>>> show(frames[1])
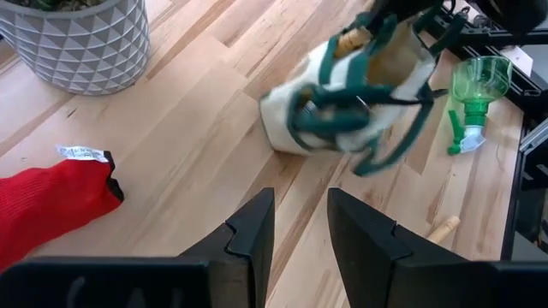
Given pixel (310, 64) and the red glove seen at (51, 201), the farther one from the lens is pixel (310, 64).
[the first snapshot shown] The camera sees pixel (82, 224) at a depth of 25.8 cm.
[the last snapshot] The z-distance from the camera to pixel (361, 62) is 22.8 cm.
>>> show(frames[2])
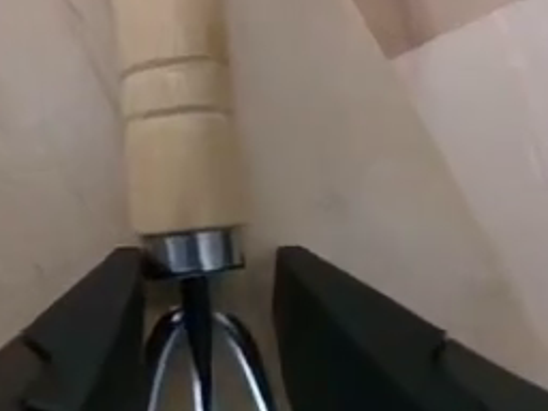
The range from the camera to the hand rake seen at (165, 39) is 8.1 cm.
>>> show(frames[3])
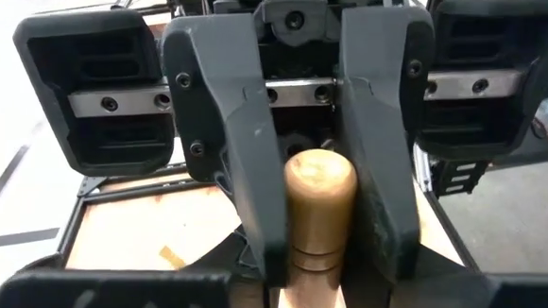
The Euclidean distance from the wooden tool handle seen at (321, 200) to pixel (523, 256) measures 174.3 cm.
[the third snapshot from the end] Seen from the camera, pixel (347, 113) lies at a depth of 23.5 cm.
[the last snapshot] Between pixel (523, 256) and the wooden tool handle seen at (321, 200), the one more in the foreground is the wooden tool handle seen at (321, 200).
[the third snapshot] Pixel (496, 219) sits 147.7 cm from the camera.
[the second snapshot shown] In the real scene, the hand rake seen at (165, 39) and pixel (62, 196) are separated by 2.4 cm, point to point.
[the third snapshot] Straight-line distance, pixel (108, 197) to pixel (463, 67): 74.5 cm.
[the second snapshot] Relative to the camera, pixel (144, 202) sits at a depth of 8.2 cm.
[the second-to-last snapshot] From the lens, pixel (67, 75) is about 8.7 cm away.
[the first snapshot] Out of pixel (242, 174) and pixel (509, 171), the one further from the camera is pixel (509, 171).
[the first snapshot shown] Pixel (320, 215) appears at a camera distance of 36.5 cm.
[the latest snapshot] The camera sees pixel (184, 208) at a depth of 66.1 cm.
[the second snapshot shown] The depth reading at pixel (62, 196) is 8.7 cm.
